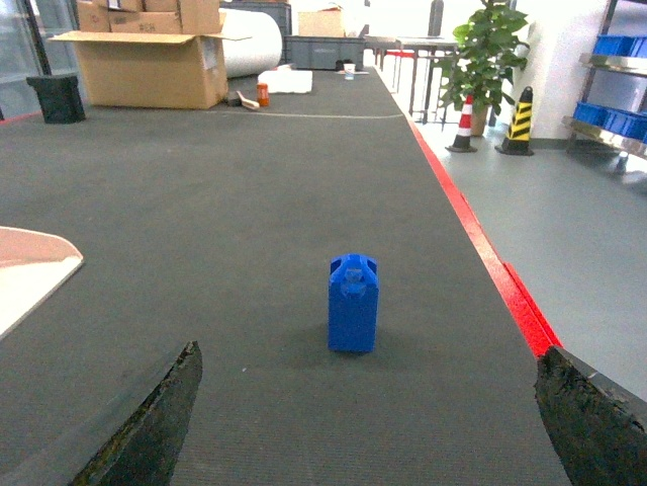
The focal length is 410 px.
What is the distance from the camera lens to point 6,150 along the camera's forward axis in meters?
1.002

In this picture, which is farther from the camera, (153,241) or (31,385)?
(153,241)

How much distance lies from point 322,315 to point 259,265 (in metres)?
0.140

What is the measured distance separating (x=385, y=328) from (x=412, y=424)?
11.8 cm

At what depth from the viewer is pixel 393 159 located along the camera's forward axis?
3.247 ft

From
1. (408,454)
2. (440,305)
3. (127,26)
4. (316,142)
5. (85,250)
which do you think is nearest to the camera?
(408,454)

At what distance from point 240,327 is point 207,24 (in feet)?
4.563

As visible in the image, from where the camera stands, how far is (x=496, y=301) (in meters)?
0.477

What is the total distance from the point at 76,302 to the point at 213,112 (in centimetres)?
113.6

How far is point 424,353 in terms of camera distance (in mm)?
396

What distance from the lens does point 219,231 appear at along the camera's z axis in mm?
635

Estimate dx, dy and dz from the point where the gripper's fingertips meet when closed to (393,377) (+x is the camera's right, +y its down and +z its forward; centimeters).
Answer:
(4.9, 9.2, 26.9)

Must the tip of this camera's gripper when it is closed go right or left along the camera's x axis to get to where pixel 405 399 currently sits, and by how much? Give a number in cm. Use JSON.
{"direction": "right", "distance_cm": 5.6}

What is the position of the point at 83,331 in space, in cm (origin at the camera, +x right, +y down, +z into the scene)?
(-25.9, 8.3, 41.9)

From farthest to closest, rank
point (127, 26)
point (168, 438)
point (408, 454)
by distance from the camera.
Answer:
point (127, 26) → point (408, 454) → point (168, 438)

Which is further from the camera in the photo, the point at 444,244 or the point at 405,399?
the point at 444,244

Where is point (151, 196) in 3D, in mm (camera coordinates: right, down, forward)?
(-340, -105, 759)

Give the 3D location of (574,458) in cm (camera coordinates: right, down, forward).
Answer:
(5.1, 4.3, 8.3)

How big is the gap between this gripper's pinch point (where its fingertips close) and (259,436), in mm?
255

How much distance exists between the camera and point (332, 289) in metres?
0.359

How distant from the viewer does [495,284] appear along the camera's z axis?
509 millimetres

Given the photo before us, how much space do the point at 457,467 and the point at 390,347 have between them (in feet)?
0.425

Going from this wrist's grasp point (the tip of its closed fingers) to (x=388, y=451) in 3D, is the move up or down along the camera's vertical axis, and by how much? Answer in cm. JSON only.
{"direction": "down", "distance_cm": 12.9}

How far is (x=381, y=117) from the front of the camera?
4.663ft

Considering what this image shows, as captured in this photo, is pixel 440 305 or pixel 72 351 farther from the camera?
pixel 440 305

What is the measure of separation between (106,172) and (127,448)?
0.950m

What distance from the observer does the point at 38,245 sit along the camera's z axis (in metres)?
0.523
